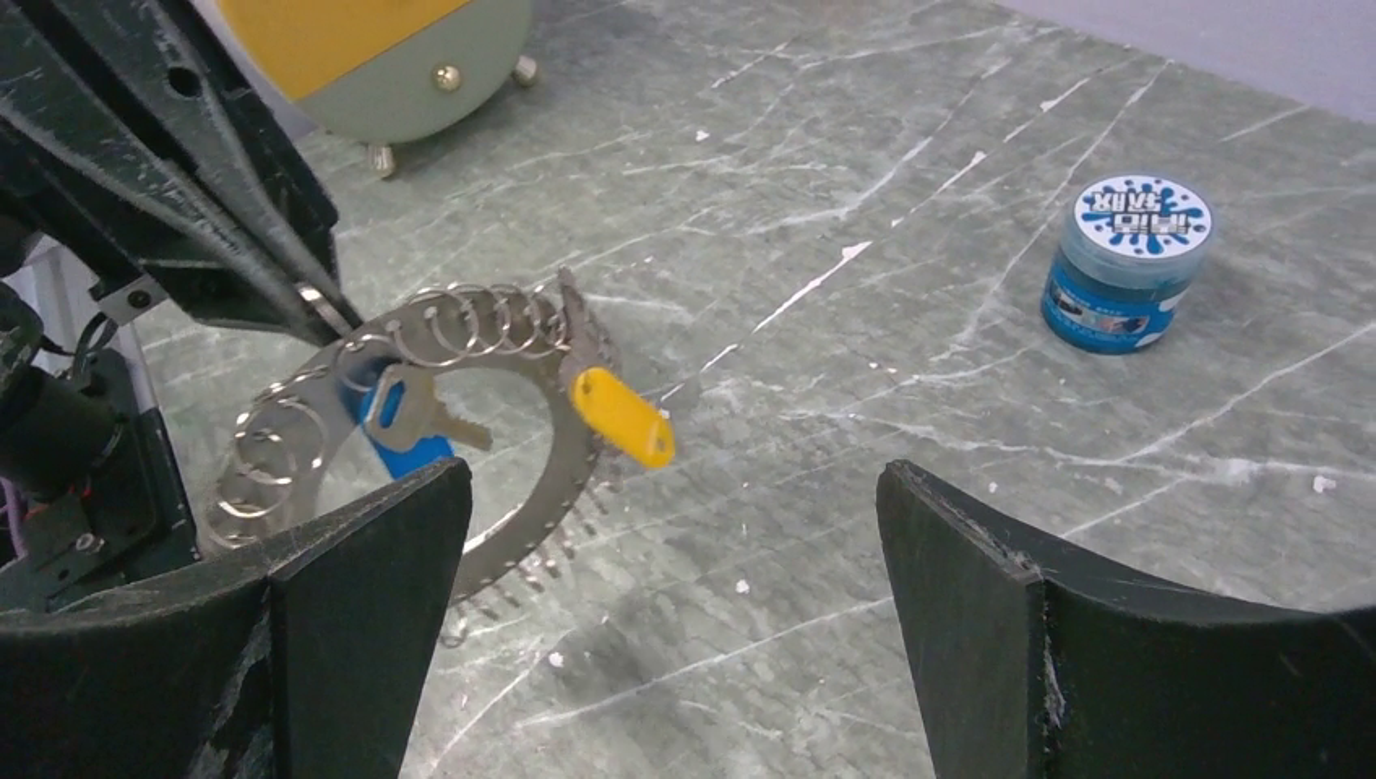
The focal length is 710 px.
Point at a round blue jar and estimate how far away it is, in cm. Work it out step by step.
Pixel: (1139, 219)
Edge pixels: (1095, 351), (1157, 177)
Apparent size = sqrt((1157 - 1095)**2 + (351 - 177)**2) = 185 px
True size ~ 9.0 cm
Distance = focal length * true size / apparent size = 710 * 9.0 / 185 = 34.5 cm
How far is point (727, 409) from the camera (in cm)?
39.8
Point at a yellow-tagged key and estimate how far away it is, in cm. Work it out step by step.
Pixel: (619, 414)
Edge pixels: (576, 380), (672, 457)
Apparent size = sqrt((672 - 576)**2 + (457 - 380)**2) = 123 px
True size ~ 4.0 cm
Distance = focal length * true size / apparent size = 710 * 4.0 / 123 = 23.1 cm
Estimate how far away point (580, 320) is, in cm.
23.0
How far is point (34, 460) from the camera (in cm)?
41.6
